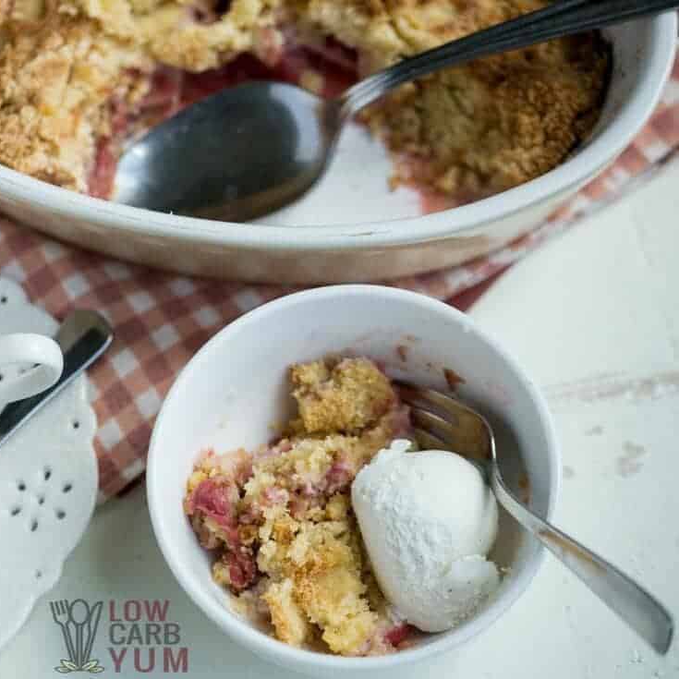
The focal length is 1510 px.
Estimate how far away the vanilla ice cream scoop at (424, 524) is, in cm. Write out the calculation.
Edges: (424, 450), (425, 632)
True size ≈ 5.4 cm
Apparent size = √((425 - 424)² + (632 - 450)²) = 182 px
Distance from the camera = focal length · true size / apparent size = 1510 · 5.4 / 182 = 44.8 cm
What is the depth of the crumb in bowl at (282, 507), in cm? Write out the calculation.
Edges: (336, 356), (336, 655)
True size ≈ 9.2 cm
Apparent size = 655 - 356 = 299 px
Distance from the camera = focal length · true size / apparent size = 1510 · 9.2 / 299 = 46.5 cm
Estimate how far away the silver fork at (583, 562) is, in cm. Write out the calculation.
Edges: (396, 381), (674, 631)
True size ≈ 10.9 cm
Apparent size = √((674 - 396)² + (631 - 381)²) = 374 px
Distance from the camera = focal length · true size / apparent size = 1510 · 10.9 / 374 = 44.0 cm
